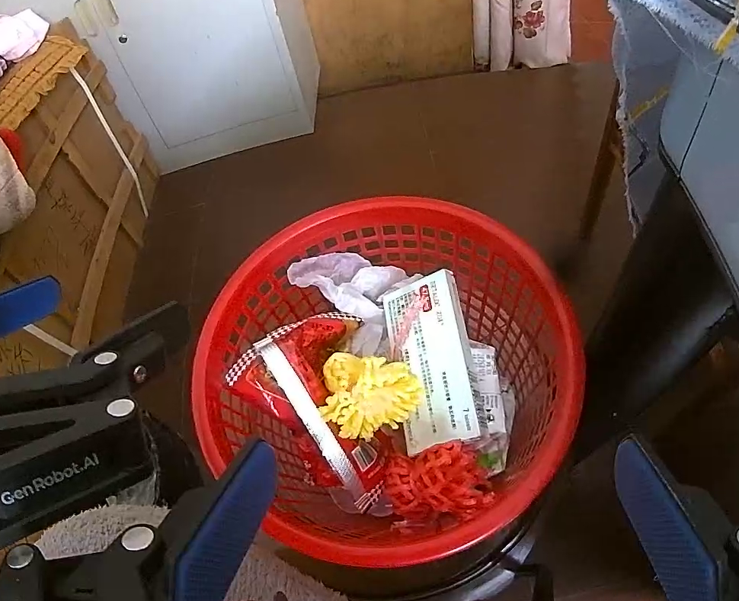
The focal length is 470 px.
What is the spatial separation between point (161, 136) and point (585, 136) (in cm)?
117.0

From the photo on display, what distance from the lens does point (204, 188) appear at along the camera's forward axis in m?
1.218

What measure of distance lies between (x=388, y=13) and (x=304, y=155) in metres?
0.580

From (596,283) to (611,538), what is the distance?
50.1 centimetres

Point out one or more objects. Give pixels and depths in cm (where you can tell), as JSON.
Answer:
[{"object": "yellow foam net", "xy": [369, 397]}, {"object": "white carton", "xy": [437, 360], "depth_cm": 26.3}, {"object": "red foam net", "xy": [437, 482]}, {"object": "red plastic mesh basket", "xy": [522, 284]}]

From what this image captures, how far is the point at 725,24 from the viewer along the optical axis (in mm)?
99

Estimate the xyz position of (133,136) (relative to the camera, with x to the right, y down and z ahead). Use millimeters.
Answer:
(-662, -442, 1118)

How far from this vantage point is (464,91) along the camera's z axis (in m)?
1.277

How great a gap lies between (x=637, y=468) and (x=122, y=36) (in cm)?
125.4

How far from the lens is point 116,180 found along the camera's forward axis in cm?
103.2

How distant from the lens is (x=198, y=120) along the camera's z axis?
116.7cm

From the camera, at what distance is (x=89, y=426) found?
8.7 centimetres

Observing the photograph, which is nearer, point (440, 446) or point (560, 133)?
point (440, 446)

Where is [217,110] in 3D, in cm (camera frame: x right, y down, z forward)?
(-42.6, -50.5, 115.1)

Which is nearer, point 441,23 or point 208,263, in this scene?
point 208,263

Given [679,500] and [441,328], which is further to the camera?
[441,328]

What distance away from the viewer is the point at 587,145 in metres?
1.086

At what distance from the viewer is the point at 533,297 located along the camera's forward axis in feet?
0.840
